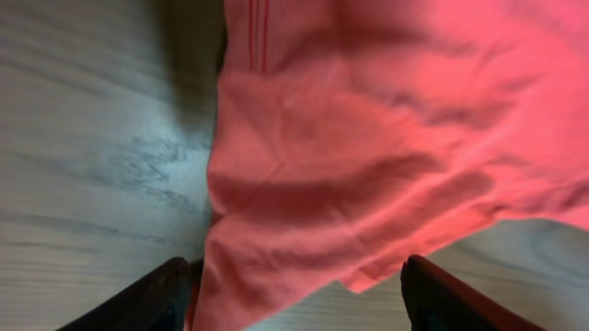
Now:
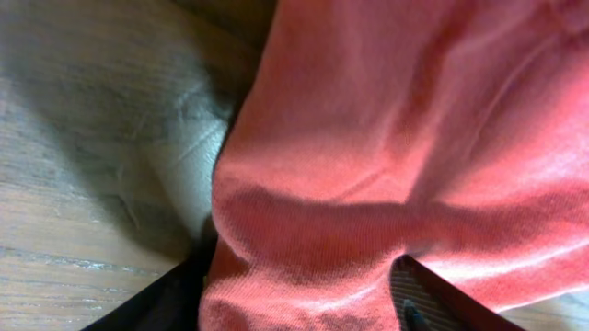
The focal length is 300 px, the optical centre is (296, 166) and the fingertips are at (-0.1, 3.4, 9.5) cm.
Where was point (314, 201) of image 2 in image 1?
[254, 184]
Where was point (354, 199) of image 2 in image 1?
[277, 180]
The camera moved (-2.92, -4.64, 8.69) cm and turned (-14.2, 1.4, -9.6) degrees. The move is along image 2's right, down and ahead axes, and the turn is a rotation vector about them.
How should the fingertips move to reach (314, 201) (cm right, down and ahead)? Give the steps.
Same point in image 1: (254, 184)
Lens distortion: small
With the camera's turn undone = (254, 184) rotated by (14.2, -1.4, 9.6) degrees = (249, 101)
Shift in y = 101 - 201 = -100 px
Pixels from centre = 101 - 166 = -65 px
Depth = (focal length * move down - pixels from centre * move ahead) / shift = (300 * (-4.64) - (-65) * 8.69) / (-100) = (-1392 - (-564.85)) / (-100) = -827.15 / (-100) = 8.3 cm
Right of the camera = (x - centre x) * depth / focal length = (314 - 296) * 8.3 / 300 = 0.5 cm
Down from the camera = (y - centre y) * depth / focal length = (201 - 166) * 8.3 / 300 = 1.0 cm
From the fingertips = (right, down, depth) - fingertips = (0.5, 1.0, 8.3) - (-0.1, 3.4, 9.5) = (0.6, -2.4, -1.2) cm
Would closing now pinch that exact spot? no
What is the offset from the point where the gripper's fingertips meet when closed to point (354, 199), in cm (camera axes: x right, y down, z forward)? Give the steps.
Same point in image 1: (277, 180)
Lens distortion: small
With the camera's turn undone = (277, 180) rotated by (14.2, -1.4, 9.6) degrees = (273, 101)
Shift in y = 101 - 199 = -98 px
Pixels from centre = 101 - 166 = -65 px
Depth = (focal length * move down - pixels from centre * move ahead) / shift = (300 * (-4.64) - (-65) * 8.69) / (-98) = (-1392 - (-564.85)) / (-98) = -827.15 / (-98) = 8.4 cm
Right of the camera = (x - centre x) * depth / focal length = (354 - 296) * 8.4 / 300 = 1.6 cm
Down from the camera = (y - centre y) * depth / focal length = (199 - 166) * 8.4 / 300 = 0.9 cm
From the fingertips = (right, down, depth) - fingertips = (1.6, 0.9, 8.4) - (-0.1, 3.4, 9.5) = (1.7, -2.5, -1.1) cm
Would closing now pinch that exact spot? no
